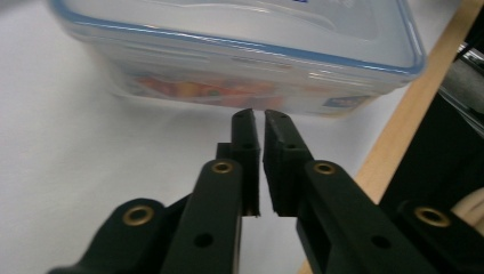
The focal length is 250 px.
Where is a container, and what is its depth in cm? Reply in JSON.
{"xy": [306, 56], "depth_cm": 12.3}
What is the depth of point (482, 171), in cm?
31.5
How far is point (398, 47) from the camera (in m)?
0.142
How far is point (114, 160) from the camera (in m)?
0.146
